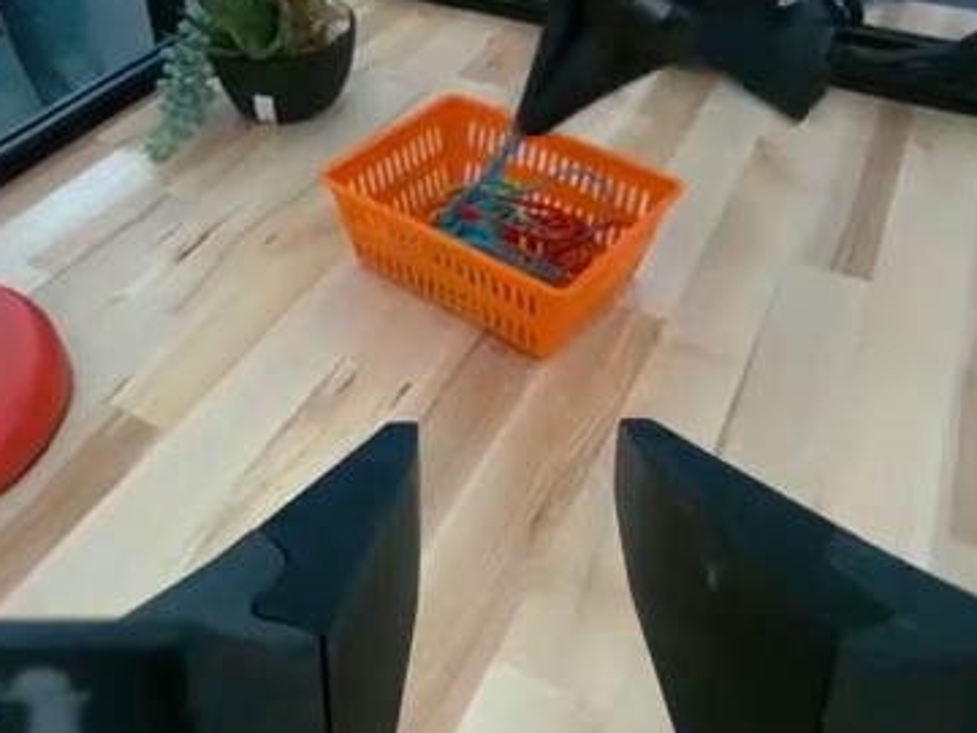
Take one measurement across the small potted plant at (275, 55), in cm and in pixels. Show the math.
Actual size ≈ 11.6 cm
Edge pixels: (172, 44), (350, 63)
Size in the image = √((350 - 172)² + (63 - 44)²) = 179 px
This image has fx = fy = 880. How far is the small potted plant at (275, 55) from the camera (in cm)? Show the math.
Depth = focal length × actual size / size in the image = 880 × 11.6 / 179 = 57.0 cm
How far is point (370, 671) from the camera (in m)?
0.071
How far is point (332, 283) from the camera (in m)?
0.474
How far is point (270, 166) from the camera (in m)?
0.561
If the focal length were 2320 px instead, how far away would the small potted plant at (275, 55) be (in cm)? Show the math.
Depth = focal length × actual size / size in the image = 2320 × 11.6 / 179 = 150.3 cm
